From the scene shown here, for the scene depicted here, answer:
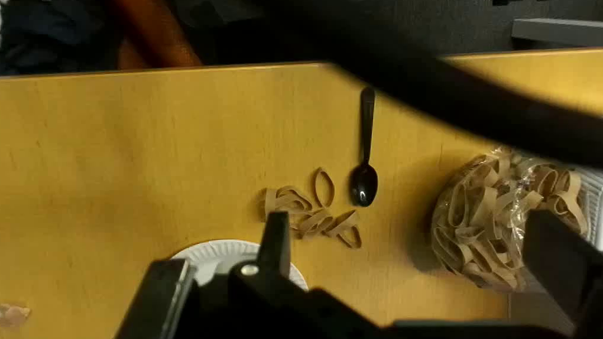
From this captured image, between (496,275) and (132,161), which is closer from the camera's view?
(496,275)

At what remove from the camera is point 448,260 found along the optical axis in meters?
0.541

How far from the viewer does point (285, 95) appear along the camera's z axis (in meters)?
0.527

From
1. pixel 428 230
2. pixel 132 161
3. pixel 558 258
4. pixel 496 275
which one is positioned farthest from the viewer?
pixel 428 230

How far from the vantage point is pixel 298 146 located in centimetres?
54.9

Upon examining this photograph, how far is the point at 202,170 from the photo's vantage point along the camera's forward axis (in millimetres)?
551

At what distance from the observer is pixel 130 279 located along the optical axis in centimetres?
59.5

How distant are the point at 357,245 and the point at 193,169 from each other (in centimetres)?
24.5

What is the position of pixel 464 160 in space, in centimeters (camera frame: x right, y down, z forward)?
(22.2, -1.2, 57.7)

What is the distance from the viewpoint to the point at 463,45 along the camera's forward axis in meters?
1.361

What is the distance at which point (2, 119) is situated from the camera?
0.509 meters

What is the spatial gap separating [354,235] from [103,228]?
32.6cm

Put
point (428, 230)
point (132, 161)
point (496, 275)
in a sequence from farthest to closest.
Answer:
point (428, 230) → point (132, 161) → point (496, 275)

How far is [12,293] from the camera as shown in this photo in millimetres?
585

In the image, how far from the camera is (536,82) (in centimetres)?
55.6

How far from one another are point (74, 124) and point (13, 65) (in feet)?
1.045

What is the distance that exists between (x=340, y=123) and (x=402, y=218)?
0.166 meters

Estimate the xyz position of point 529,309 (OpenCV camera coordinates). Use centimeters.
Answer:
(34.0, 20.8, 62.0)

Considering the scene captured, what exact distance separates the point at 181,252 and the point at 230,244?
66mm

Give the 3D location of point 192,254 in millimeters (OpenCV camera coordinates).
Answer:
(-144, 114, 584)

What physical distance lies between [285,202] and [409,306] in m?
0.268

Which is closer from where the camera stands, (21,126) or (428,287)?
(21,126)

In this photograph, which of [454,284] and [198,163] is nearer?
[198,163]
